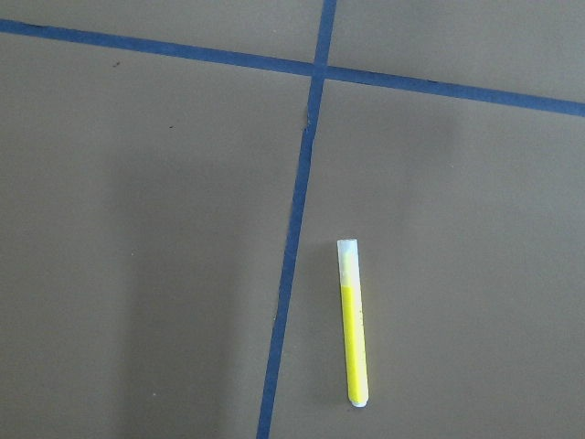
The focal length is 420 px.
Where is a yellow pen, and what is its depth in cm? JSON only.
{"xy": [345, 246], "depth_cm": 33.6}
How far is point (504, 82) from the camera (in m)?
0.330
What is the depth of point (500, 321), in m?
0.339
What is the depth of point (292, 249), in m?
0.339
